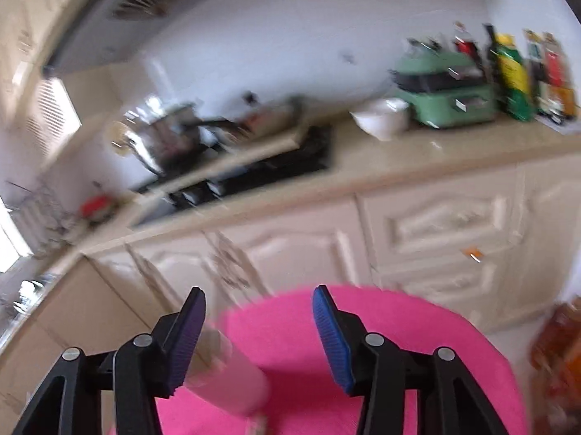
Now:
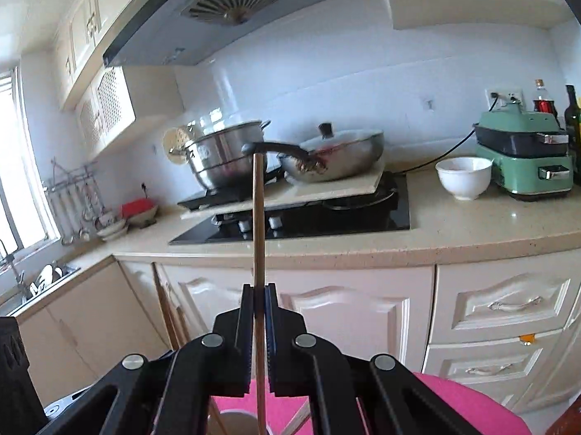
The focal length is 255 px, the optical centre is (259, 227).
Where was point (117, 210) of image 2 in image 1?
[77, 212]
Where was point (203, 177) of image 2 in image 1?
[150, 162]
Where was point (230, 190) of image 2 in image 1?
[175, 169]
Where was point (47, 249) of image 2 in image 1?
[24, 268]
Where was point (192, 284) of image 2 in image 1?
[158, 259]
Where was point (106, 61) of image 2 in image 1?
[43, 74]
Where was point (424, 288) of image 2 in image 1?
[352, 219]
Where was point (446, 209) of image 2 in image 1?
[367, 149]
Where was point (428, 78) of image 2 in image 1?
[346, 36]
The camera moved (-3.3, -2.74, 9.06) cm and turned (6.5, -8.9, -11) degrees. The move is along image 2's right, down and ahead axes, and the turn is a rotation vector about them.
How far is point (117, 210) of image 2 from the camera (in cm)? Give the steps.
Same point in image 1: (77, 212)
Lens distortion: too large to triangulate
Estimated depth ≈ 156.5 cm
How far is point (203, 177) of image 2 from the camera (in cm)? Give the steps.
Same point in image 1: (150, 162)
Lens distortion: too large to triangulate
Estimated depth ≈ 84.3 cm
